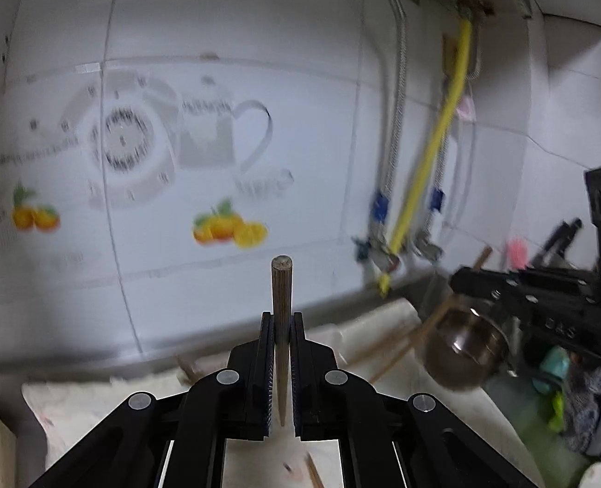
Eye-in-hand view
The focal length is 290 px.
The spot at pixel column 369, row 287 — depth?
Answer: 21.6 in
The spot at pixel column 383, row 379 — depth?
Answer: 18.4 in
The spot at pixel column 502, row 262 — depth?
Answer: 20.2 in
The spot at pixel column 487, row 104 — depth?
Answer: 18.0 in
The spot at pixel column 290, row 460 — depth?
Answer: 12.3 in
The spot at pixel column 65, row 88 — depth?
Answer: 7.1 in
